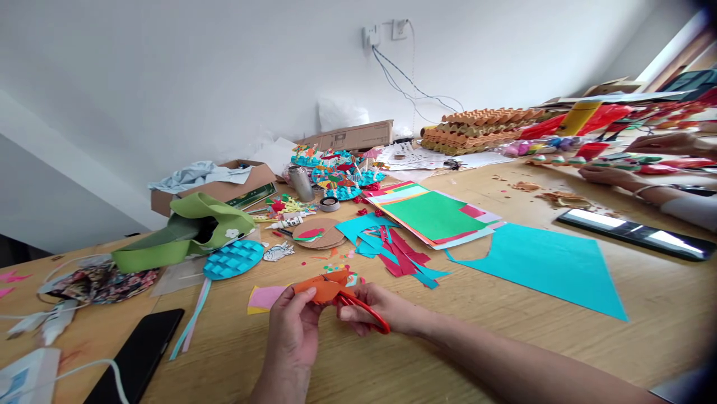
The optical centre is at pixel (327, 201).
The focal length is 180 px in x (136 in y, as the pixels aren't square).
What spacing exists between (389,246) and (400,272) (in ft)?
0.260

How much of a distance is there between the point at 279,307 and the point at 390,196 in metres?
0.508

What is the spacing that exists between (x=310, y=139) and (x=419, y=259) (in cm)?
93.9

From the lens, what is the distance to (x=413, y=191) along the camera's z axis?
2.024ft

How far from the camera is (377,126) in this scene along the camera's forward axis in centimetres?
86.0

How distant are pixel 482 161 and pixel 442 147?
199 mm

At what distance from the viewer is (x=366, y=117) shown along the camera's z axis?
2.947 feet

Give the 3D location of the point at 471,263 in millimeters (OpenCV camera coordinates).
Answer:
(290, 165, 352)

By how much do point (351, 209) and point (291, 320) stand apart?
418 mm

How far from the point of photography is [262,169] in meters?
0.680

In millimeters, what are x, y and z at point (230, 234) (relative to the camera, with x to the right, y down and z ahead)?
(-252, 113, 455)

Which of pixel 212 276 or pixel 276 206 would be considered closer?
pixel 212 276

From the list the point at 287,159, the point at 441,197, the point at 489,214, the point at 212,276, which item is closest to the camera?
the point at 212,276

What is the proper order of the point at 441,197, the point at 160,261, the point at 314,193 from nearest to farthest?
the point at 160,261 → the point at 441,197 → the point at 314,193

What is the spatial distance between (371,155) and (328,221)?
0.383 metres

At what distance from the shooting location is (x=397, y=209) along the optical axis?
1.719 ft

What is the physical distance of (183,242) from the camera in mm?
375

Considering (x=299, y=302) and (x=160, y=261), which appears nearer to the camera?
(x=299, y=302)

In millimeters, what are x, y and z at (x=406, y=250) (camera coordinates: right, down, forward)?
(181, 150, 403)

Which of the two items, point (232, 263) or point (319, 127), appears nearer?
point (232, 263)

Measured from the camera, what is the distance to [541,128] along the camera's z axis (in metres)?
0.812

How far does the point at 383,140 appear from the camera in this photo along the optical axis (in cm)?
78.2

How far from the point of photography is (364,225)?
502mm
